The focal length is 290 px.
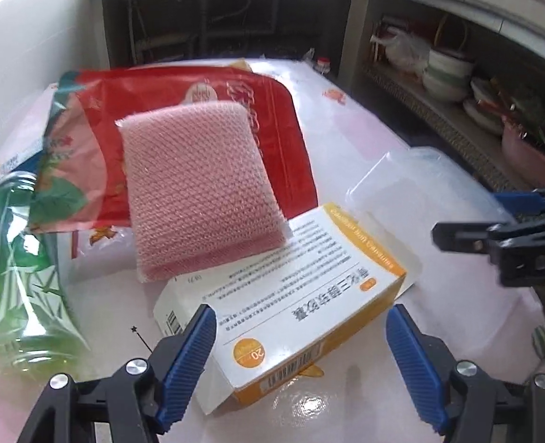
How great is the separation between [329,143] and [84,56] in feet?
3.068

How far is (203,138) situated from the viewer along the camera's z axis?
0.148 m

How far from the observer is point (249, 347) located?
0.113 metres

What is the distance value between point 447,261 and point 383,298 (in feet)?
0.279

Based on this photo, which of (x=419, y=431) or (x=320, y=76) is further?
(x=320, y=76)

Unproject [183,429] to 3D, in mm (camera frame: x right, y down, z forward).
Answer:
(-46, 99, 109)

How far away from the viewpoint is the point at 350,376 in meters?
0.131

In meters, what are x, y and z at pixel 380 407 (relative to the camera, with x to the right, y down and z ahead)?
(0.054, 0.095, 0.119)

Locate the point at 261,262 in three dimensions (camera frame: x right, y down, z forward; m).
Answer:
(-0.005, 0.020, 0.141)

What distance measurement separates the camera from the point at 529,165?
42.4cm

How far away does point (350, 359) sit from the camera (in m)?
0.138

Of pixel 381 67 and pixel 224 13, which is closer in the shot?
pixel 381 67

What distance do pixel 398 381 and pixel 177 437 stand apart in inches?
4.70

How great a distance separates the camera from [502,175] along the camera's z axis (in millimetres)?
476

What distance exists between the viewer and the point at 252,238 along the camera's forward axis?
5.56 inches

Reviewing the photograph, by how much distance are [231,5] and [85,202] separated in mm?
1278

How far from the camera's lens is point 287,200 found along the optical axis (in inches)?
6.91

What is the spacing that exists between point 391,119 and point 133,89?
1.124 m

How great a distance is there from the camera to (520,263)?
0.179ft

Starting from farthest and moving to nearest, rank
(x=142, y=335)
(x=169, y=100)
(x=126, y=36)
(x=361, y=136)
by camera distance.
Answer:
(x=126, y=36), (x=361, y=136), (x=169, y=100), (x=142, y=335)

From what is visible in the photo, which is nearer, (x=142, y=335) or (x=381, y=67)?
(x=142, y=335)

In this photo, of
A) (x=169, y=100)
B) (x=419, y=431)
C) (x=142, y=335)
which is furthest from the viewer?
(x=169, y=100)

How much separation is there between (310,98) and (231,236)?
283 mm
